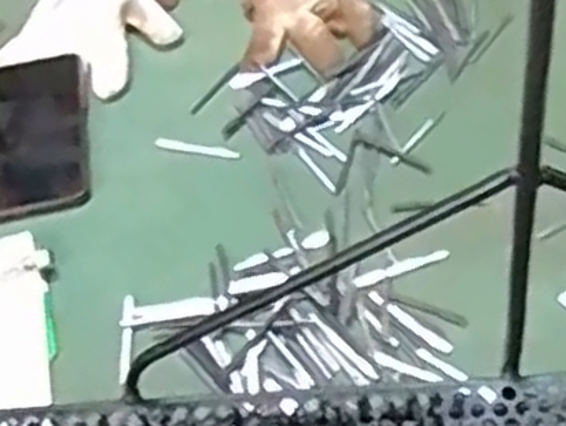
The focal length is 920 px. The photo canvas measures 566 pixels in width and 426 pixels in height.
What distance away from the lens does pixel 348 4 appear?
0.79m

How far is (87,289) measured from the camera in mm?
664

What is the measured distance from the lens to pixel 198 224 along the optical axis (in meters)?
0.68

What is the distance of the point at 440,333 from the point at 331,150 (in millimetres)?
184

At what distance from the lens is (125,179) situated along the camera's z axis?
732mm

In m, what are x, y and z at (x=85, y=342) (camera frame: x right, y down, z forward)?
(-0.130, 0.087, 0.641)

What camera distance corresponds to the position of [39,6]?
0.85 m

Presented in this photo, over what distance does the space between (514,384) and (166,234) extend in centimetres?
29.4

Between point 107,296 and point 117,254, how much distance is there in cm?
3.4

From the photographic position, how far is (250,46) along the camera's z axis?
31.31 inches

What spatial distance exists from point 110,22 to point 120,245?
0.24 metres

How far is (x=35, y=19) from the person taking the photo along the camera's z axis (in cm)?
84.5

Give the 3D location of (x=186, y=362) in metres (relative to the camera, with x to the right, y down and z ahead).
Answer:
(-0.062, 0.097, 0.615)

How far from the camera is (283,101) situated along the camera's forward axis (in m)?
0.75

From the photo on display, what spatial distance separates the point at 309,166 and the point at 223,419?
25.4 cm

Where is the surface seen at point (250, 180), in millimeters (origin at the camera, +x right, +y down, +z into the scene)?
(-23, -24, 691)

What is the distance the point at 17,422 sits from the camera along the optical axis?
0.53 metres

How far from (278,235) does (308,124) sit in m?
0.11
